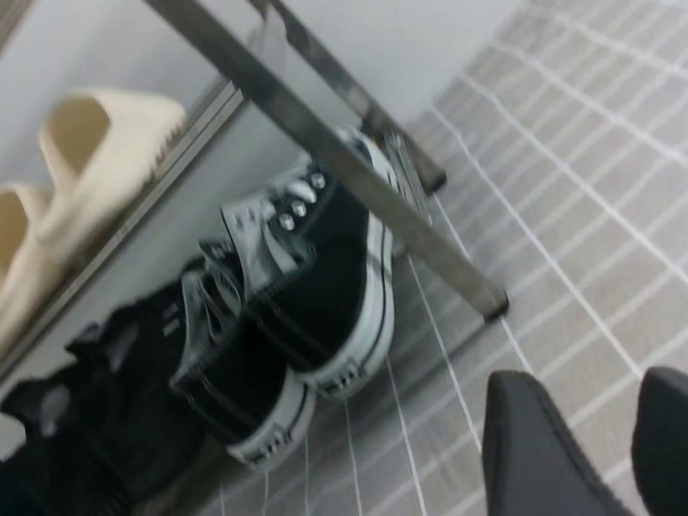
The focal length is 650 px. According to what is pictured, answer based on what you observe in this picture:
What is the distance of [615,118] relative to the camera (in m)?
0.490

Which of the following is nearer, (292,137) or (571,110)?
(292,137)

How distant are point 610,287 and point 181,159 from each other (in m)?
0.284

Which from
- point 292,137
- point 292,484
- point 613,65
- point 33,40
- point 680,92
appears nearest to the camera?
point 292,484

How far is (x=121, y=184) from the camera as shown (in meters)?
0.461

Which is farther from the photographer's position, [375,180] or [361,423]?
[361,423]

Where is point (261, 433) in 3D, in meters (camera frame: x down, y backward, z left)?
(0.117, -0.429, 0.055)

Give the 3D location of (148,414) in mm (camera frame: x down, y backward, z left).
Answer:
(120, -493, 149)

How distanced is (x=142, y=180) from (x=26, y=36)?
1.017 ft

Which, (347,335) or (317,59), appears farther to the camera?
(317,59)

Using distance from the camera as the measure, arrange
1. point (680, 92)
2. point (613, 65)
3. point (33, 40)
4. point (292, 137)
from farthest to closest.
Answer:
point (33, 40), point (613, 65), point (680, 92), point (292, 137)

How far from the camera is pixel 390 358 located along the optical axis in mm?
526

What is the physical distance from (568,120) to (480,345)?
21.4 cm

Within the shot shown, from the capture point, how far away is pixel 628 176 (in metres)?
0.441

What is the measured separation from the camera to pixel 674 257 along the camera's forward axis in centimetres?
37.0

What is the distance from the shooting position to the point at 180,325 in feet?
1.778

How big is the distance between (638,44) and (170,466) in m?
0.493

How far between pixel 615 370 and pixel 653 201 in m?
0.120

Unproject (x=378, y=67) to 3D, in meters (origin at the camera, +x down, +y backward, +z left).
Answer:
(-0.226, -0.780, -0.041)

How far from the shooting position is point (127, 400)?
1.617ft

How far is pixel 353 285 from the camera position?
428 millimetres

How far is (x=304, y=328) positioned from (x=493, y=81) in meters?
0.405

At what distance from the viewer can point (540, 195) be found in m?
0.504
